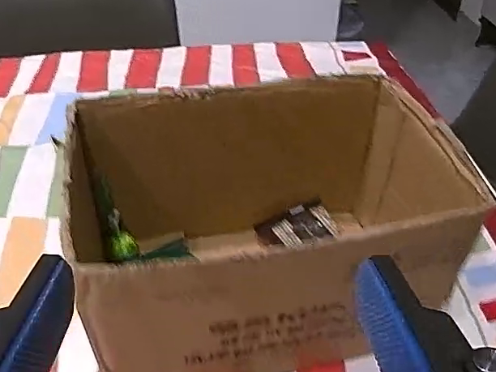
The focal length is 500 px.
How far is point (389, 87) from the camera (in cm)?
35.1
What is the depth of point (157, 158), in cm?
36.1
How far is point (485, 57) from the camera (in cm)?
231.7
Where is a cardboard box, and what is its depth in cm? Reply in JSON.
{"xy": [204, 162], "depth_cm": 37.2}
